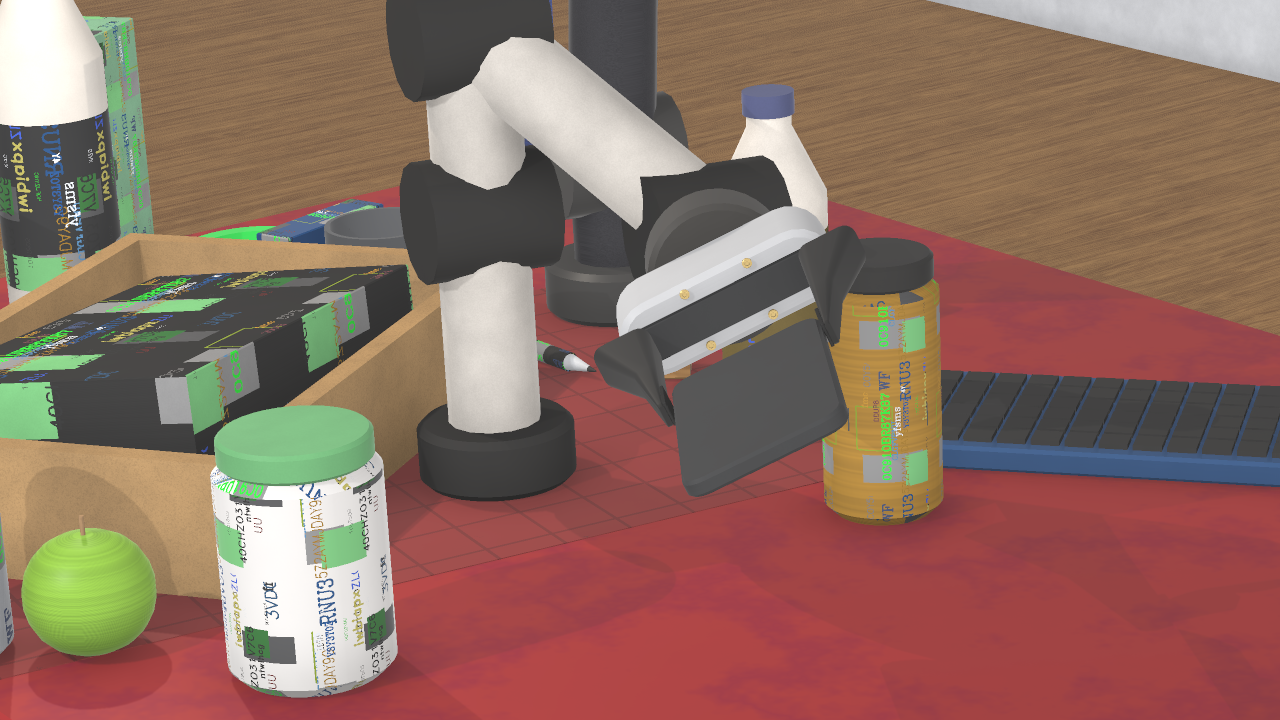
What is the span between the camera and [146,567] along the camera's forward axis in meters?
1.66

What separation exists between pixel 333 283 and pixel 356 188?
296.6 cm

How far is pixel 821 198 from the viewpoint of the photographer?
1.90 meters

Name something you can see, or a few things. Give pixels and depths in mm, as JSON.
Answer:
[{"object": "phone", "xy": [757, 407], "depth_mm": 1433}]

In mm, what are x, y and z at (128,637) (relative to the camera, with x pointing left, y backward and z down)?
(254, -1657, 138)

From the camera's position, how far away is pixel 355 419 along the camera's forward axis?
1.62m

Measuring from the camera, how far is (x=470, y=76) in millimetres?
1785

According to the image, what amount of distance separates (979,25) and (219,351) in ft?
13.34

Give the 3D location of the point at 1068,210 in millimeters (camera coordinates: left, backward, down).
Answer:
(-596, -4636, -208)

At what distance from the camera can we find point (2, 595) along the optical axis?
5.461 feet

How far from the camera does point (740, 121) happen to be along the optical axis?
5.19 metres

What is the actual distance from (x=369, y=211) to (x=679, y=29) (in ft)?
12.20

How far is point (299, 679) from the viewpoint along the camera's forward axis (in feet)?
5.25

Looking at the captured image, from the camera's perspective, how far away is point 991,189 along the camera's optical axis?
4756mm

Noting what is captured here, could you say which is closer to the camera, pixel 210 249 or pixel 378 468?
pixel 378 468

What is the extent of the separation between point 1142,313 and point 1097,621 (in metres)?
0.50

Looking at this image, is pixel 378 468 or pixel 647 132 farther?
pixel 647 132

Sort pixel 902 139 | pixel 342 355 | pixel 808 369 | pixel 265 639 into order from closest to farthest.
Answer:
1. pixel 808 369
2. pixel 265 639
3. pixel 342 355
4. pixel 902 139
